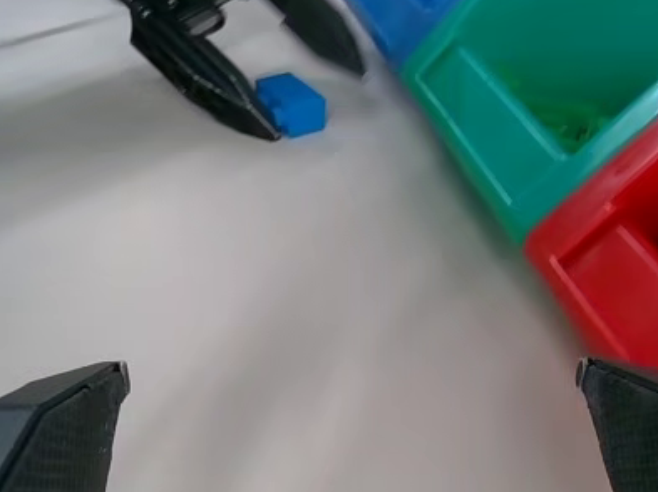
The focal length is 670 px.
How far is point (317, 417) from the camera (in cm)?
18.9
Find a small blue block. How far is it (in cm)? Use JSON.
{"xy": [298, 106], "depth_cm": 28.7}
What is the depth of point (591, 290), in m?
0.18
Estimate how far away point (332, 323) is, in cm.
21.5
